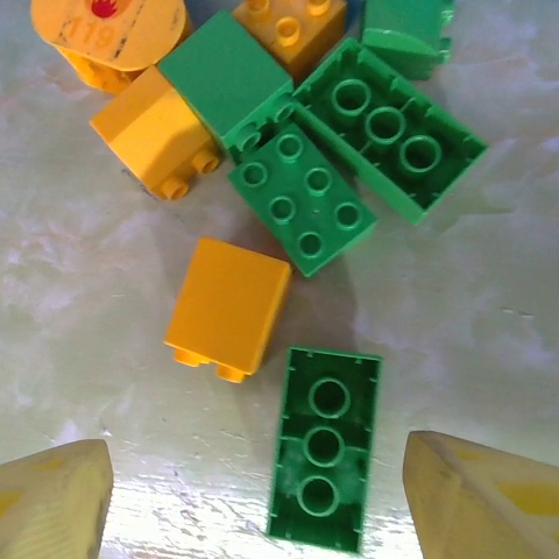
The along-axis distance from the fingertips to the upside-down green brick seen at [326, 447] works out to 0.046 metres.
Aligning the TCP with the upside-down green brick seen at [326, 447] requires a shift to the right.
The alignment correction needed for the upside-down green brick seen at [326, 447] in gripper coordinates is 0.024 metres to the right and 0.043 metres down.
